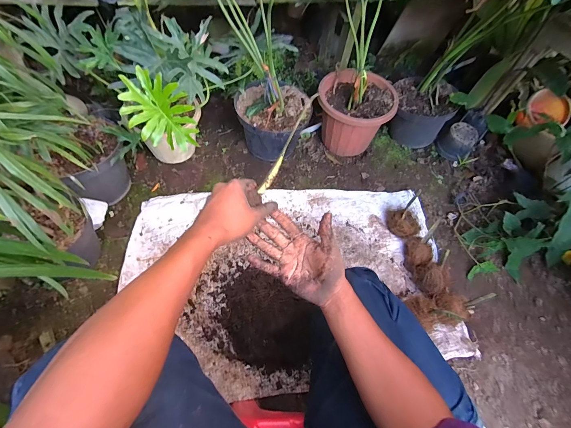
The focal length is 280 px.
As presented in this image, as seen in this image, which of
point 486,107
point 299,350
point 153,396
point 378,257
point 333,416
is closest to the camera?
point 153,396

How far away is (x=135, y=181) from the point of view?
3.354 ft

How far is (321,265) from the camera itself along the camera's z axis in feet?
1.447

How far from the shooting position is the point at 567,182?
3.189 feet

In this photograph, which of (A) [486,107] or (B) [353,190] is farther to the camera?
(A) [486,107]

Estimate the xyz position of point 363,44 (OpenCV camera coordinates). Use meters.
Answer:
(0.252, -0.548, 0.919)

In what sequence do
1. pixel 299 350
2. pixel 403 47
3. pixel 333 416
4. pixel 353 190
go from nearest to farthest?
pixel 333 416
pixel 299 350
pixel 353 190
pixel 403 47

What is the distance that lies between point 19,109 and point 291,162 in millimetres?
783

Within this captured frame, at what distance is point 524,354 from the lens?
80.6 cm

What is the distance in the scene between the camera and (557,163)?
103.2cm

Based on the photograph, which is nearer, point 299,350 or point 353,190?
point 299,350

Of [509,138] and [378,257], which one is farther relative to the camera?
[509,138]

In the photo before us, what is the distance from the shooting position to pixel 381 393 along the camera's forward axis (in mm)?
390

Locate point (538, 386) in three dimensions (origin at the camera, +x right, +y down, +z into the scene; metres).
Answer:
(0.704, 0.481, 0.760)

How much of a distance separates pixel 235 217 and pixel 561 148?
1233 millimetres

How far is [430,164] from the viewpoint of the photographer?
4.013 ft

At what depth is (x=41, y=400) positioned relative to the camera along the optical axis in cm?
21.0

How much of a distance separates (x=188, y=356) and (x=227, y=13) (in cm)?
87.7

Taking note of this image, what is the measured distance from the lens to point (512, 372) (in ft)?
2.549

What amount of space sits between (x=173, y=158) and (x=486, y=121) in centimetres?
130.9

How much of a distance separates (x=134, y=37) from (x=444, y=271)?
1.036 metres

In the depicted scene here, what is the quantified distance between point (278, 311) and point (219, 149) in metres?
0.686

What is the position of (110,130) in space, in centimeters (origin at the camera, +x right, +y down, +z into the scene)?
(-47.6, -22.8, 79.6)
